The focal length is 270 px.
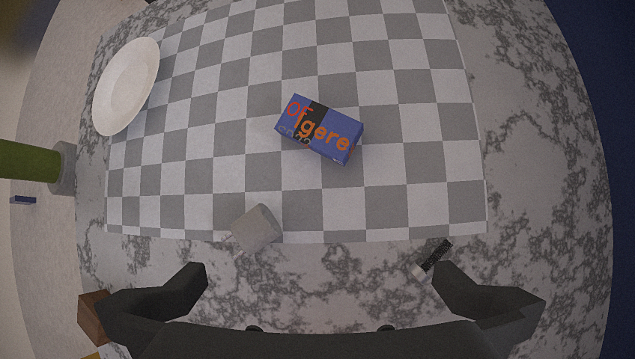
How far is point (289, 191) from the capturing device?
227 mm

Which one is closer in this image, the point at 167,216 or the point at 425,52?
the point at 425,52

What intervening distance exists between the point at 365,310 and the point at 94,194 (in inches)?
14.41

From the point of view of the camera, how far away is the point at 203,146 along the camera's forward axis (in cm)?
24.8

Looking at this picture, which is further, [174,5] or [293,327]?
[174,5]

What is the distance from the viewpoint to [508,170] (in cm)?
19.4

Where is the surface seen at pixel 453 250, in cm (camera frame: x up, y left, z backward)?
(-5.9, -11.3, -19.6)

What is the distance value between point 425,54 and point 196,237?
0.924 feet

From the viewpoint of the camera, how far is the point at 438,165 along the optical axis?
0.678 ft

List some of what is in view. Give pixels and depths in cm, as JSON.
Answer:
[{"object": "plug", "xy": [254, 230], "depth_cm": 20.5}, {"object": "block", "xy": [90, 316], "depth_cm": 20.3}, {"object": "plate", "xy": [125, 85], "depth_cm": 28.3}, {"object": "box", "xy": [320, 129], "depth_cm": 20.7}, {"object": "bolt", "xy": [427, 265], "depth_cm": 18.7}]

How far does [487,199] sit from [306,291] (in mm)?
174

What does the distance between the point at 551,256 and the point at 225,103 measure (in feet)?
1.163

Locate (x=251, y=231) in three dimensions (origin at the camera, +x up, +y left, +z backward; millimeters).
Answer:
(-41, 52, -205)

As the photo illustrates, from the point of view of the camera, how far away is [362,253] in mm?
210

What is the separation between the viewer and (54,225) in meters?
1.550

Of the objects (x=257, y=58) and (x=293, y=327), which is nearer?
(x=293, y=327)

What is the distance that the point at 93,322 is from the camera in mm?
202

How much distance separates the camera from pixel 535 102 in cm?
19.4
